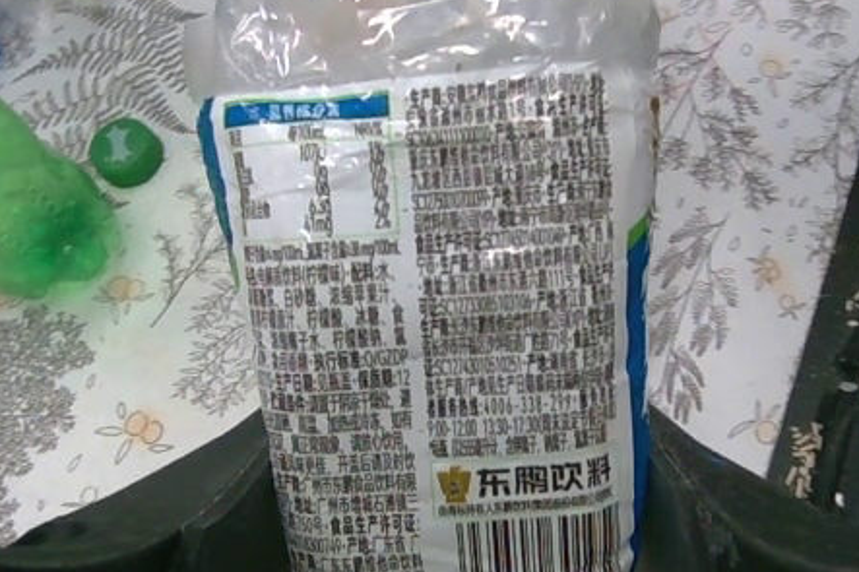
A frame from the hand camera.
Should the green cap seen at (127,152) be slid right or left to be centred horizontally, assuming the camera doesn't move? Answer: right
Is the gripper opening of 2 centimeters wide enough to fit around the green cap seen at (127,152)? Answer: No.
